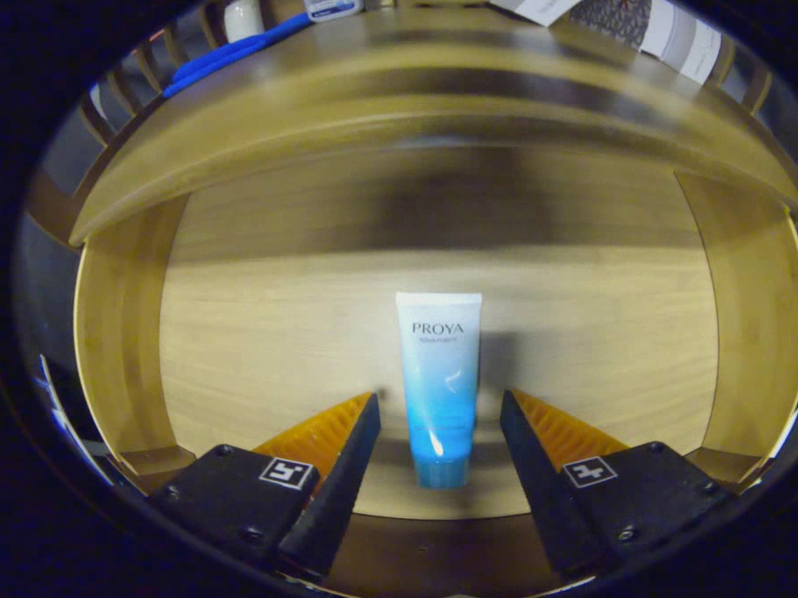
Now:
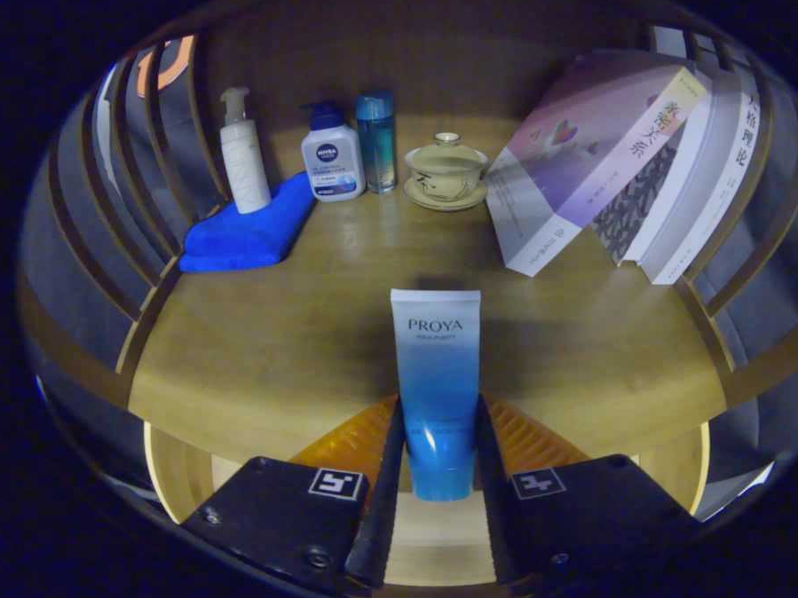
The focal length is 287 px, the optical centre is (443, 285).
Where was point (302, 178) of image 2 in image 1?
[298, 16]
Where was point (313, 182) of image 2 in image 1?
[310, 9]
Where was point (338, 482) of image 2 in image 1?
on the gripper
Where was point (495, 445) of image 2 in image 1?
on the gripper
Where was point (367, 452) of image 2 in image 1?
on the gripper
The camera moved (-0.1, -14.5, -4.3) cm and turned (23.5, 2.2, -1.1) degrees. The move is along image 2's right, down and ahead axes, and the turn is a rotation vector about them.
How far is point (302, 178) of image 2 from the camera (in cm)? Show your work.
In image 1: (298, 16)
Lens distortion: too large to triangulate
Depth by eye ≈ 29.1 cm
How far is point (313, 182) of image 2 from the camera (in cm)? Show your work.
In image 1: (310, 9)
Lens distortion: too large to triangulate
Depth by eye ≈ 26.6 cm
